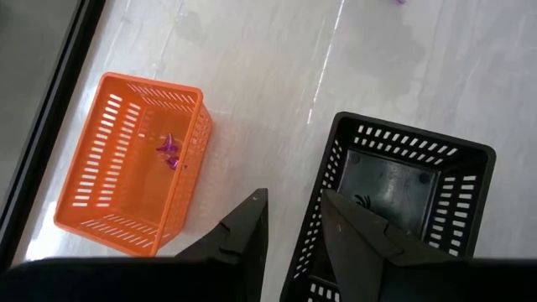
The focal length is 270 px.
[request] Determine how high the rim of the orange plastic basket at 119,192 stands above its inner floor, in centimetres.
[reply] 5.6 centimeters.
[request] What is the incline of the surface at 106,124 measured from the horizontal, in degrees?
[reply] 82°.
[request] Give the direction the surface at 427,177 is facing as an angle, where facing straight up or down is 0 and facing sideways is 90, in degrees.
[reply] 3°.
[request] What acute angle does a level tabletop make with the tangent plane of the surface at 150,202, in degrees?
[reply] 0°.
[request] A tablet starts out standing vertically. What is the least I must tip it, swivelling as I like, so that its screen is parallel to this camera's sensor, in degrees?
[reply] 74°.
